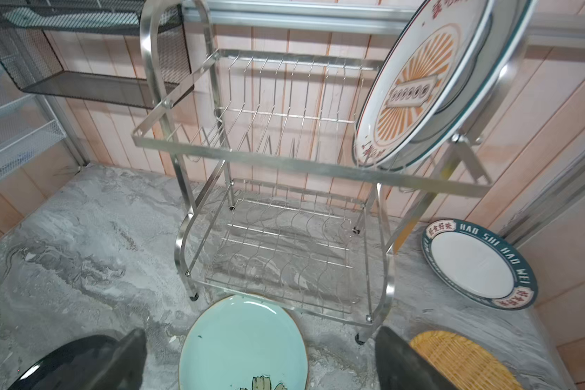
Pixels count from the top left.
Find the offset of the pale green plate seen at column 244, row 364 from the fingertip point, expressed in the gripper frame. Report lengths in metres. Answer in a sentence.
For the jaws to reach the pale green plate seen at column 244, row 364, they need to travel 0.031 m to the left, 0.294 m down and 0.172 m forward.
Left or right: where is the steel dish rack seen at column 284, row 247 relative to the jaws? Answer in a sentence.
The steel dish rack seen at column 284, row 247 lies to the gripper's right.
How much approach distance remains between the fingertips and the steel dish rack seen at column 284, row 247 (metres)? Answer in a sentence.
Counting only the direction the gripper points, the steel dish rack seen at column 284, row 247 is ahead of the jaw tips by 0.381 m.
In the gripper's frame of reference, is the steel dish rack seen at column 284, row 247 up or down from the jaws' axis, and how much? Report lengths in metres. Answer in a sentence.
The up/down move of the end effector in its own frame that lines it up with the steel dish rack seen at column 284, row 247 is 0.229 m down.
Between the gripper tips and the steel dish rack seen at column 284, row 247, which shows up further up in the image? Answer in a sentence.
The steel dish rack seen at column 284, row 247 is further up in the image.
